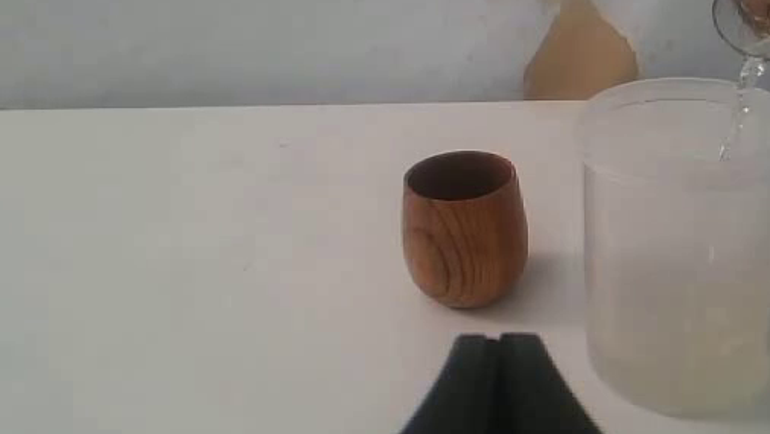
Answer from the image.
What's the range from the camera to the frosted plastic cup at pixel <680, 218>, in centimetres? Reply in plain English. -> From the viewpoint of this photo, the frosted plastic cup at pixel <680, 218> is 31.2 centimeters away.
Looking at the wooden cup at pixel <464, 224>, how wide is it, in centimetres? Reply in plain English. -> For the wooden cup at pixel <464, 224>, the width is 7.1 centimeters.
Depth estimate for the wooden cup at pixel <464, 224>, please. Give it in centimetres. Reply in plain English. -> The camera sees the wooden cup at pixel <464, 224> at a depth of 40.3 centimeters.
